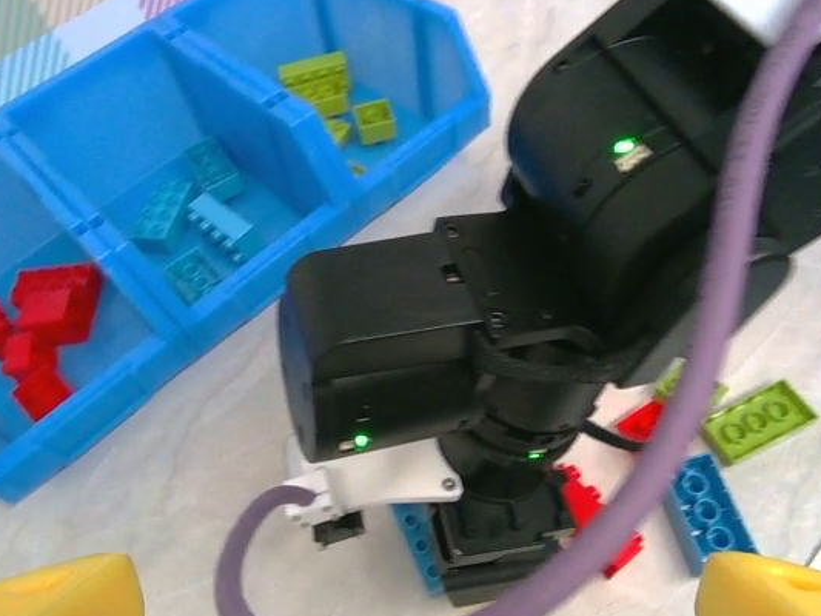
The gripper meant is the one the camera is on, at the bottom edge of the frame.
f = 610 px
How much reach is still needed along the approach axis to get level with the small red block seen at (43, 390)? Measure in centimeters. approximately 30.4 cm
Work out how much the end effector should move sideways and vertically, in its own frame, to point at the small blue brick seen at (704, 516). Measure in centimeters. right: 16.8 cm; down: 16.3 cm
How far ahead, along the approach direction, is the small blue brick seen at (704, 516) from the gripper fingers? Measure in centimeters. approximately 20.4 cm
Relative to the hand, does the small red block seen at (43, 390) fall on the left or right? left
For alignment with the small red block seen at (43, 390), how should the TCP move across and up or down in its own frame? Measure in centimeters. left: 26.1 cm; down: 13.4 cm
